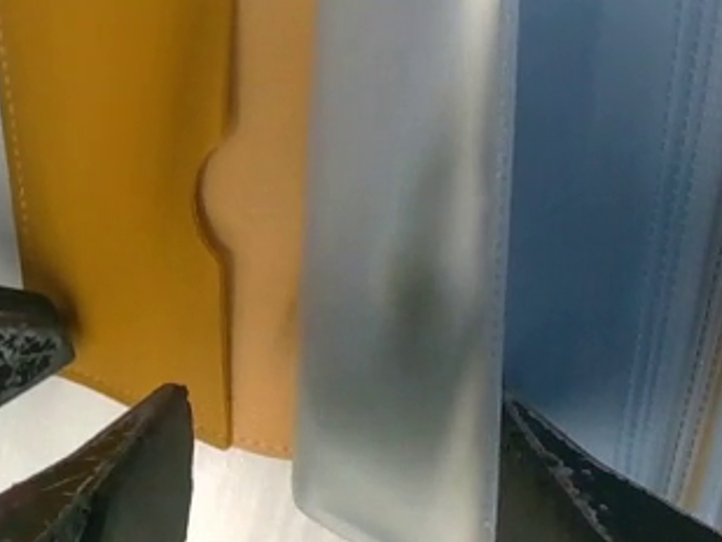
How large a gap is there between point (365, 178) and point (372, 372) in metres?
0.030

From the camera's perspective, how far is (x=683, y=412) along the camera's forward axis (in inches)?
5.60

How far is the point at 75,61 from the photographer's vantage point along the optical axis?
0.173m

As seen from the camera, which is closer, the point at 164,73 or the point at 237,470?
the point at 164,73

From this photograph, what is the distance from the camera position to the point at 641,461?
14.4 cm

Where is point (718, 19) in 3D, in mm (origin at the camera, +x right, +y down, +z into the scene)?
(48, -34, 123)

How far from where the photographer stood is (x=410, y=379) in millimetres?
134

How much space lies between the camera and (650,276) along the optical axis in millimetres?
135

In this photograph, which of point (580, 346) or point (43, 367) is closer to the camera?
point (580, 346)

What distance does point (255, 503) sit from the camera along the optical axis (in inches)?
7.70

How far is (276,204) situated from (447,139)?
0.164 feet

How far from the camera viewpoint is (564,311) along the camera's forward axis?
0.135 meters

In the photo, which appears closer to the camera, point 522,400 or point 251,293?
point 522,400

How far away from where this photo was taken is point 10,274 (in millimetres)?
205

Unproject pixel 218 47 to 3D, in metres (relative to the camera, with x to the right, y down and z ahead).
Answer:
(-0.024, -0.038, 0.156)

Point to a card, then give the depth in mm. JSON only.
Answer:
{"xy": [405, 225], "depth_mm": 128}

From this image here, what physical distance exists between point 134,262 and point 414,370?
0.239 ft
